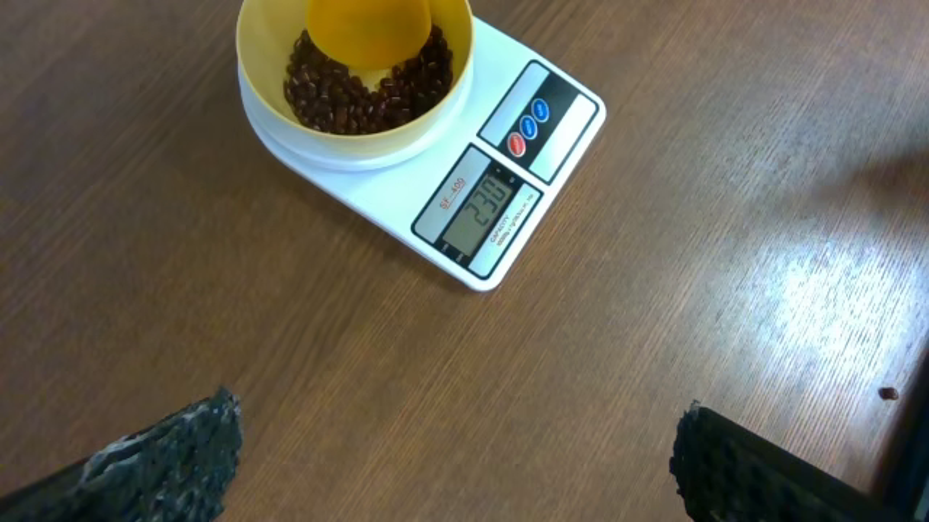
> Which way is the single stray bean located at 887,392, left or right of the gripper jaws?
Right.
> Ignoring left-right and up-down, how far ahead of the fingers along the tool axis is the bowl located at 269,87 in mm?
201 millimetres.
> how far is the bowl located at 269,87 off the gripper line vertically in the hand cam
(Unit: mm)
45 millimetres up.
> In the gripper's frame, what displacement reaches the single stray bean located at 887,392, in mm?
262 millimetres to the right / 128 millimetres down / 155 millimetres forward.
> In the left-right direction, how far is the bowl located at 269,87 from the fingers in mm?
107 millimetres to the left.
